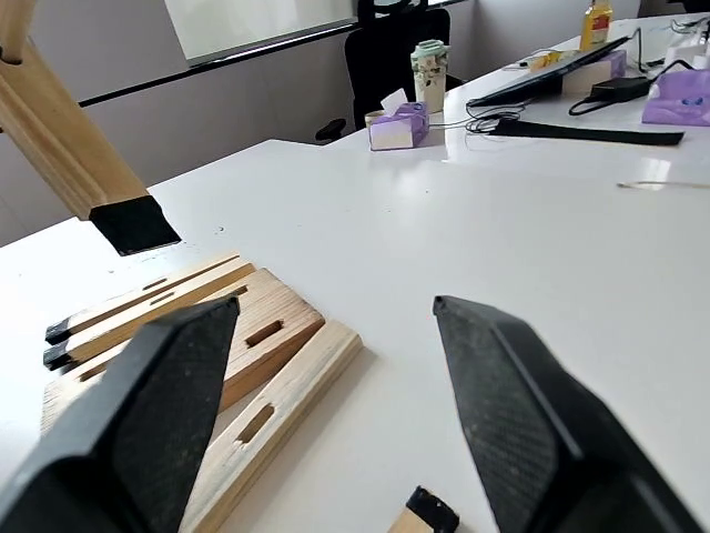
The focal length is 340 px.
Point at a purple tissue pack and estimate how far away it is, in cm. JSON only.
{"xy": [679, 99], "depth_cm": 51.8}
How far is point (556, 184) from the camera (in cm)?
45.7
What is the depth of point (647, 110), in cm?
54.8
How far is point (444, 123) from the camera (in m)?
0.79
